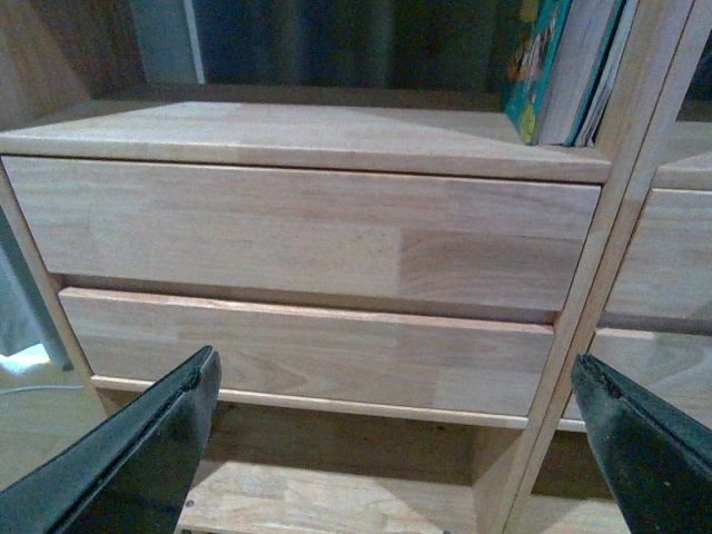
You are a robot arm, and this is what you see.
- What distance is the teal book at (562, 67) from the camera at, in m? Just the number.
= 0.363
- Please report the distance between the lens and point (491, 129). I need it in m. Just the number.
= 0.449
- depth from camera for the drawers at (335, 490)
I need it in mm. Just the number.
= 805
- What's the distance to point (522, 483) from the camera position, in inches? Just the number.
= 23.9
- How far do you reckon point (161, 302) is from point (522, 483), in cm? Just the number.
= 52.6
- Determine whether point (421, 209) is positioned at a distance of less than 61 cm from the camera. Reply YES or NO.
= YES
